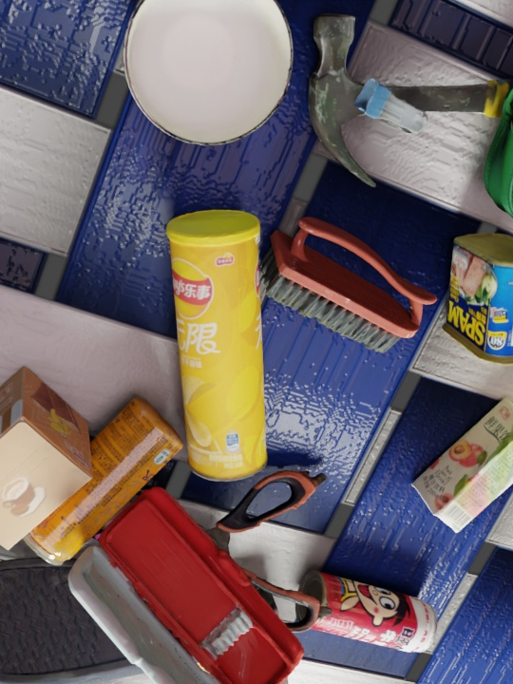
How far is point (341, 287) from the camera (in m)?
0.675
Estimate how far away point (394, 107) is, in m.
0.634
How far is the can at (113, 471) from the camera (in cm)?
72.6
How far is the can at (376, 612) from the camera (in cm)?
85.1
